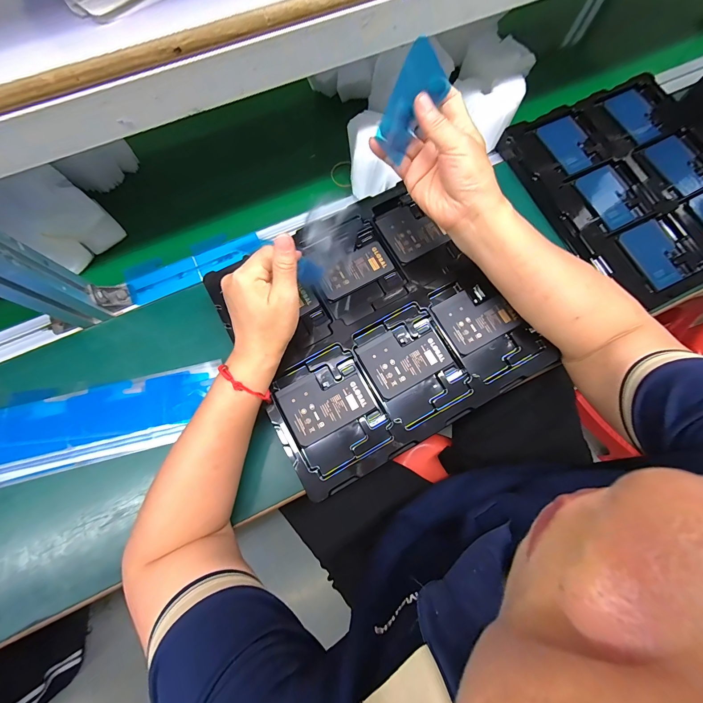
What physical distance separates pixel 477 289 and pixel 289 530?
1.568ft

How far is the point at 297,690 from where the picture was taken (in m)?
0.180

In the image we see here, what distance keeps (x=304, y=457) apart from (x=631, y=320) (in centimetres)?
35.8

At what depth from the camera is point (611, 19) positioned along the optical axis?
2.388 feet

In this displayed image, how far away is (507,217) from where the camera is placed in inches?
12.18

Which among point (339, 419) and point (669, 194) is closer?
point (339, 419)

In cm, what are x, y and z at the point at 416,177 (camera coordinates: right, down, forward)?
(6.6, -17.6, 32.8)

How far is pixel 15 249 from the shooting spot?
0.303 metres

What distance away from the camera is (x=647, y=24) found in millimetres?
687

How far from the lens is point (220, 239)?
0.461 metres

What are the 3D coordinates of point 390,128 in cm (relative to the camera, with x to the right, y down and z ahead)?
(3.6, -20.5, 29.6)

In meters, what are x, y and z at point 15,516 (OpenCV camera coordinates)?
(-0.370, 0.182, 0.356)

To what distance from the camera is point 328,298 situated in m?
0.377

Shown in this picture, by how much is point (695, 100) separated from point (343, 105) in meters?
0.535

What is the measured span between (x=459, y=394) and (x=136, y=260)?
0.451m

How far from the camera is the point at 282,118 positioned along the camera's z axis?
511mm

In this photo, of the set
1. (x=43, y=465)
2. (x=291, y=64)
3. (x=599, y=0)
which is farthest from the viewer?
(x=599, y=0)

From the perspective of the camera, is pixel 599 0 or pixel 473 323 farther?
pixel 599 0

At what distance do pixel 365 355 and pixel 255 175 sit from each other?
349mm

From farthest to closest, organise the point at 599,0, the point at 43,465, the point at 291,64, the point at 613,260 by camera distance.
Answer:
the point at 599,0, the point at 613,260, the point at 43,465, the point at 291,64

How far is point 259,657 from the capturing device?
0.205 m

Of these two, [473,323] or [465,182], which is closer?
[465,182]

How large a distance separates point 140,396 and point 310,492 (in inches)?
9.42
